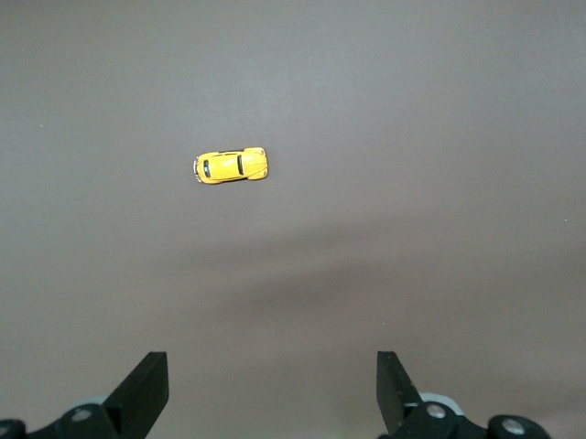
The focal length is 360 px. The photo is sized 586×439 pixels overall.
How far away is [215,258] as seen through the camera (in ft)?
1.900

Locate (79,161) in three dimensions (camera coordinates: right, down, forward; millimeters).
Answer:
(-334, -96, 543)

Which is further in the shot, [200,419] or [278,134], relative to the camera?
[200,419]

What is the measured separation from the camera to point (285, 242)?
0.578 meters

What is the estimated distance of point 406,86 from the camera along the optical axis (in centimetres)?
53.7

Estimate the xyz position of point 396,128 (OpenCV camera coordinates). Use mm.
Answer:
(155, -147, 549)

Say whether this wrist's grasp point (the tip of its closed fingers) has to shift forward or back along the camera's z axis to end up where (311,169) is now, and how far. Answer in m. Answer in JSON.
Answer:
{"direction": "forward", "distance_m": 0.393}

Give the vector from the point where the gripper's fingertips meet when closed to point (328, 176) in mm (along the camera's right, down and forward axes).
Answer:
(61, -136, 396)

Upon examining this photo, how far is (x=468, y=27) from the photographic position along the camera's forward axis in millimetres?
524

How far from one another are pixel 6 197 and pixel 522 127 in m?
0.815

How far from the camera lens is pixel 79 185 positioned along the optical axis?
54.9 centimetres

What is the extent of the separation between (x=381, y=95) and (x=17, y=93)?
54.2 cm

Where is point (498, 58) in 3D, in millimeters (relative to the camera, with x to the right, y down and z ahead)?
(307, -251, 533)

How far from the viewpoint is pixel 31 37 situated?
19.98 inches

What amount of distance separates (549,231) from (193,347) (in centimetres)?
63.3

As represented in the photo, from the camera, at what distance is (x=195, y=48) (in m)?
0.517

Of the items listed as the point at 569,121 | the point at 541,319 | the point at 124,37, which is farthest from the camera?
the point at 541,319

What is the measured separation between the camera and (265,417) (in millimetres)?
637

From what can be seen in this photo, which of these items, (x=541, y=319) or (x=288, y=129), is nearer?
(x=288, y=129)

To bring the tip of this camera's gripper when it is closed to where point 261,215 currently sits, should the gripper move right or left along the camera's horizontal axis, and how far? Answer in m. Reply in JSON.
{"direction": "left", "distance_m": 0.045}

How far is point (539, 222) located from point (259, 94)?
0.502m

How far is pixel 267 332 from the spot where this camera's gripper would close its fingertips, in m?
0.461

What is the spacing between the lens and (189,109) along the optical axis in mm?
534

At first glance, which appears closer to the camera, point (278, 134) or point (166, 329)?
point (278, 134)

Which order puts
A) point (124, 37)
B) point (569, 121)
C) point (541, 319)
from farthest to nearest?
1. point (541, 319)
2. point (569, 121)
3. point (124, 37)

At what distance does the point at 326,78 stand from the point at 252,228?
25.7cm

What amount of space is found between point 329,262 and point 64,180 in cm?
43.6
